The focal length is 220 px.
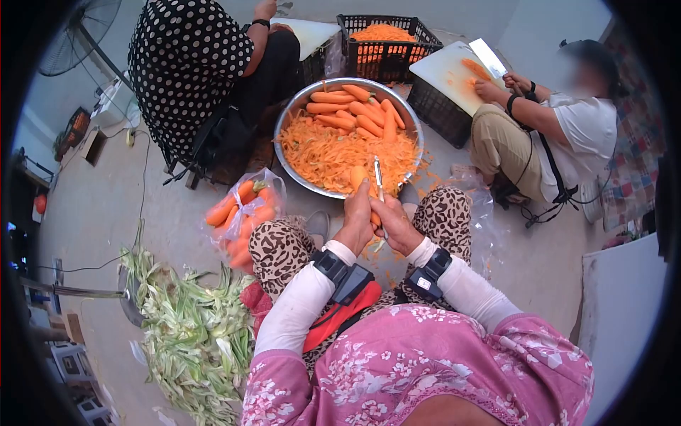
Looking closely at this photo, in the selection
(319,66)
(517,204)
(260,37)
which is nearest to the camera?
(260,37)

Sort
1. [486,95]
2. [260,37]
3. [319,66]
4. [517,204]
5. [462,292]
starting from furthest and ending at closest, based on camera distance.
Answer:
[319,66] > [517,204] > [486,95] > [260,37] > [462,292]

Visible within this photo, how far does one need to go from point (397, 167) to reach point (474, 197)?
356 mm

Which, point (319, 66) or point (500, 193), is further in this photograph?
point (319, 66)

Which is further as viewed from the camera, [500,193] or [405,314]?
[500,193]

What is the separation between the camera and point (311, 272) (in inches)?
13.11

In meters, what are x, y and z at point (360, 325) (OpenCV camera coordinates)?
(0.031, 0.191, 0.316)

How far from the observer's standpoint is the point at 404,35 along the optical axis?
0.847 m

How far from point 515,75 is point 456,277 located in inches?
36.97

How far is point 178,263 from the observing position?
0.735m

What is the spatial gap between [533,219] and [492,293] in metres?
0.721

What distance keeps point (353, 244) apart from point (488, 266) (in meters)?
0.734

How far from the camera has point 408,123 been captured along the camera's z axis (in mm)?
803

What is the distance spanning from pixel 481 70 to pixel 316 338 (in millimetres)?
1216

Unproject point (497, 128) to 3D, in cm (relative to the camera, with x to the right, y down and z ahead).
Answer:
(47.7, -24.1, 50.9)

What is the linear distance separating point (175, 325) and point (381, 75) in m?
1.472

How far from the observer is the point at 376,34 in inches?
32.42

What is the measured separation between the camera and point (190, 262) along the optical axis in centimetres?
74.0

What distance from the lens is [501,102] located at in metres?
0.594

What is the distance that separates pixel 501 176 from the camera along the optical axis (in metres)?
0.793

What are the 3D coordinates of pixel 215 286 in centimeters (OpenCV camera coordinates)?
(-50.0, 31.2, 71.6)

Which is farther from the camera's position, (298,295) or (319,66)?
(319,66)

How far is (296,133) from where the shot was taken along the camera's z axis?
2.532 ft
